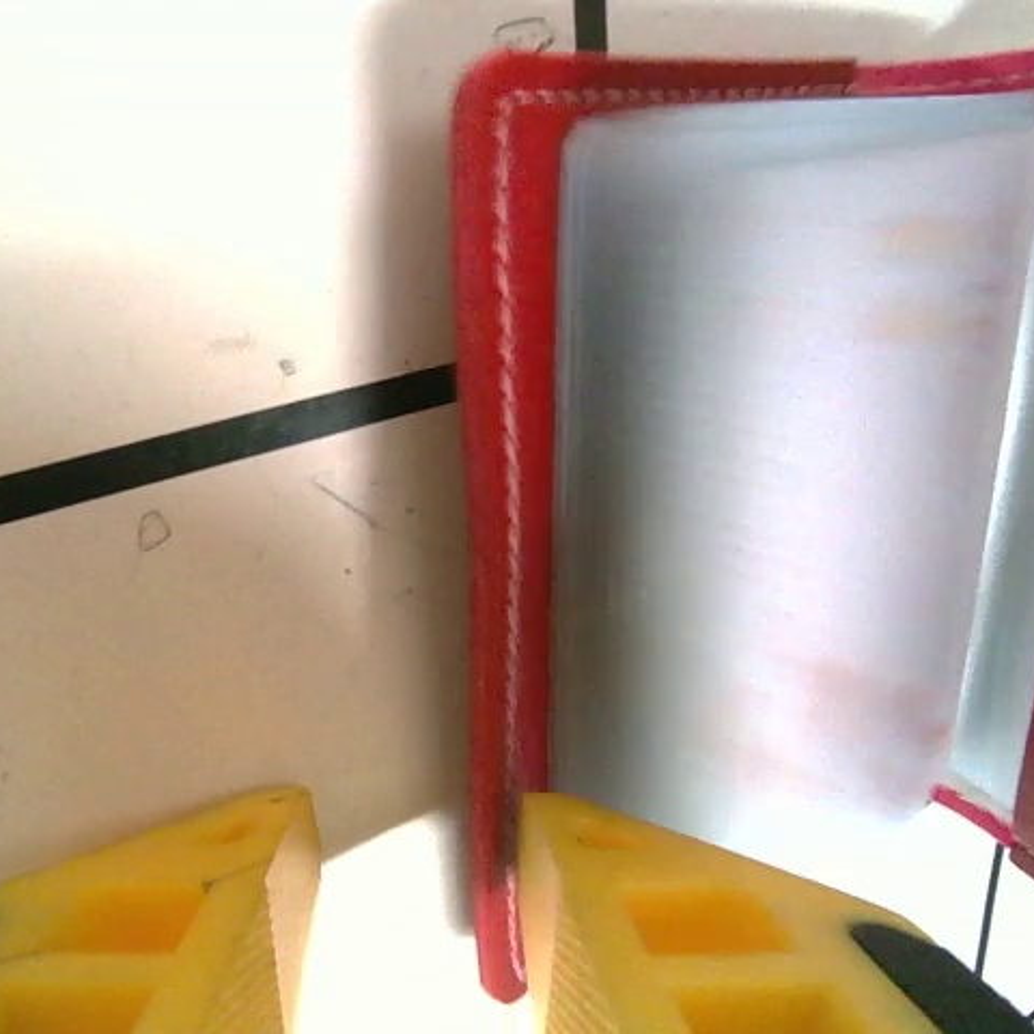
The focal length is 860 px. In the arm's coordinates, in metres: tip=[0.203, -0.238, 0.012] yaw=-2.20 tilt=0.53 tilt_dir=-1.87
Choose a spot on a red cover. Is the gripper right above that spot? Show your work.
Red cover: at (522, 102)
Going straight down, the gripper lands at: (391, 807)
Offset right in the image ≈ 0.012 m
Offset up in the image ≈ 0.074 m
Image right, in the arm's axes = (cos(yaw), sin(yaw)) = (cos(-2.20), sin(-2.20)) = (-0.589, -0.808)
Image up, in the arm's axes = (-sin(yaw), cos(yaw)) = (0.808, -0.589)
Move = offset right × image right + offset up × image up = 0.012 × (-0.589, -0.808) + 0.074 × (0.808, -0.589) = (0.053, -0.053) m
Target = tip + move = (0.203, -0.238) + (0.053, -0.053) = (0.256, -0.291) m
Distance to move = √(0.053² + (-0.053)²) = 0.075 m
Lined up (within 0.02 m)? 0.075 ≥ 0.02, so no
